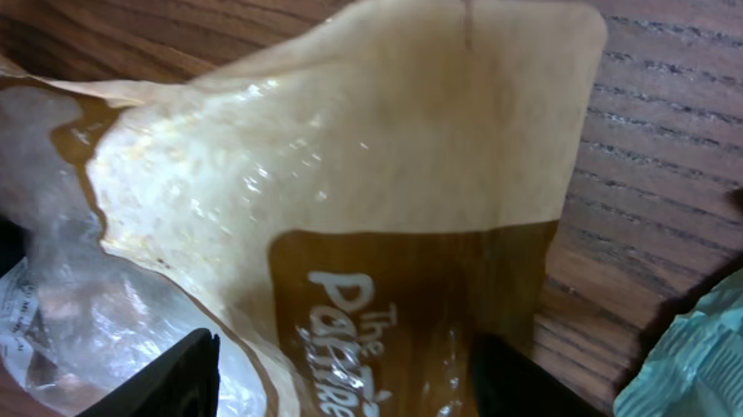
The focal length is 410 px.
Centering the tool tip on the teal packet calls for a sideways translation of 7 centimetres right.
